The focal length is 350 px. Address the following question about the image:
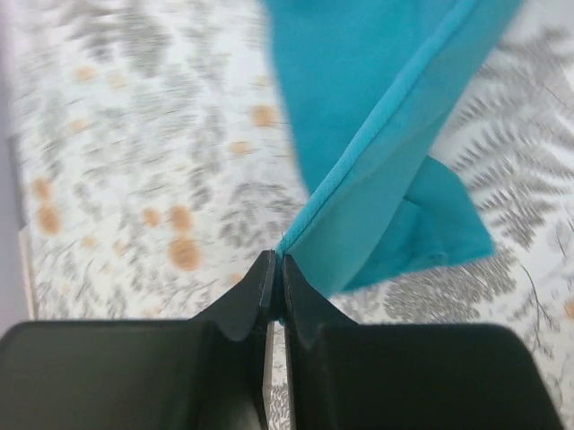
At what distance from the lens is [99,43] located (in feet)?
1.164

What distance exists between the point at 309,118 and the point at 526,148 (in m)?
0.164

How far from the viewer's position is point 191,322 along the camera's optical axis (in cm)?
3.3

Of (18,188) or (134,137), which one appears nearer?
(134,137)

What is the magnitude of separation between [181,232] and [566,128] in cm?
34.8

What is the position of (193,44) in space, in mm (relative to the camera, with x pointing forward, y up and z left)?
(322, 160, 80)

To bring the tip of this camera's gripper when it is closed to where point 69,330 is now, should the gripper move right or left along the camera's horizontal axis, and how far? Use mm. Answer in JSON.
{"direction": "left", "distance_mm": 18}

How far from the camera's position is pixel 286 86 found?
0.294 meters

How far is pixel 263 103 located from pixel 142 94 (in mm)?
132

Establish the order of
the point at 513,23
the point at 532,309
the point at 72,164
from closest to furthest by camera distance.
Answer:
the point at 513,23, the point at 532,309, the point at 72,164

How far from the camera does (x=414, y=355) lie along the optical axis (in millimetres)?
31

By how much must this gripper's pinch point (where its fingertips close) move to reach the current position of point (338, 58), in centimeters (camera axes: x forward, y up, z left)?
(12.6, 14.3, -4.7)

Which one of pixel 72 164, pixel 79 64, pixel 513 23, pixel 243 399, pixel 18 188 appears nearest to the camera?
pixel 243 399

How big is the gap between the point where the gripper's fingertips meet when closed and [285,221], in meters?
0.190

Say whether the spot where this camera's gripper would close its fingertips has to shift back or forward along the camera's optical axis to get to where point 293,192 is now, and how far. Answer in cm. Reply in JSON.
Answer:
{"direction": "forward", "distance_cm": 17.8}

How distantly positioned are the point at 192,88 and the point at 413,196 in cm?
22.4

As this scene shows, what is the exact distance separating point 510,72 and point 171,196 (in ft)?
1.043

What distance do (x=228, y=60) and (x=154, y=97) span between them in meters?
0.089

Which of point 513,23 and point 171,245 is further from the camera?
point 171,245

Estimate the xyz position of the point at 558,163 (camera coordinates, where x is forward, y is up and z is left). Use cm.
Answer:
(25.4, 4.0, -20.3)

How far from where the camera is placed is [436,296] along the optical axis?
12.17 inches

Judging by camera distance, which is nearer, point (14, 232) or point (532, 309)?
point (532, 309)

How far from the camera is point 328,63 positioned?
0.912ft

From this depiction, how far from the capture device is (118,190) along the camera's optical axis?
15.60 inches

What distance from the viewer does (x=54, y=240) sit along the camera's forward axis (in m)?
0.455

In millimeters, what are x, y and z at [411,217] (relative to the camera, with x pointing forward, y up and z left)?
(289, 1, -108)

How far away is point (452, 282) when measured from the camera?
30.1cm
